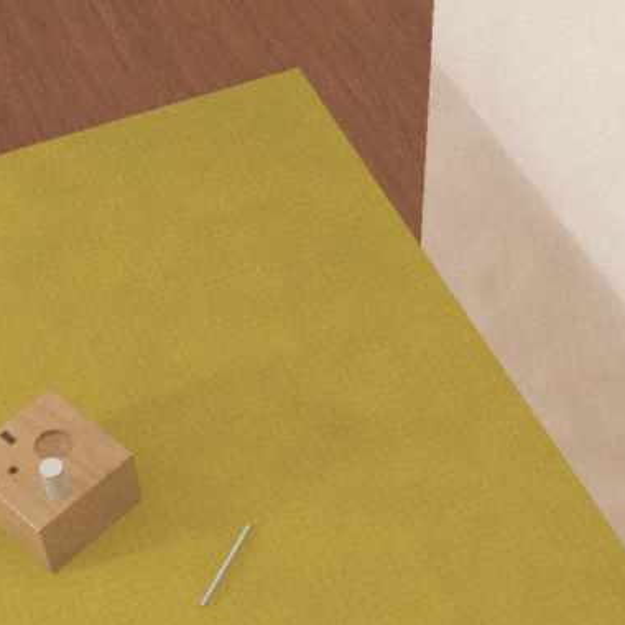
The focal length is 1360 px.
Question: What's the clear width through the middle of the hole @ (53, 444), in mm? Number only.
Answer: 28

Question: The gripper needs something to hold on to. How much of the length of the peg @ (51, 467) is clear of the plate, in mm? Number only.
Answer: 30

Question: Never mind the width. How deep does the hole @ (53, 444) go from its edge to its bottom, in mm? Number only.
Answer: 7

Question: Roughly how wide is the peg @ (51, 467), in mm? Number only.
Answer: 15

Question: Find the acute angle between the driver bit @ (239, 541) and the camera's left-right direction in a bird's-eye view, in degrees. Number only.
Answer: 65

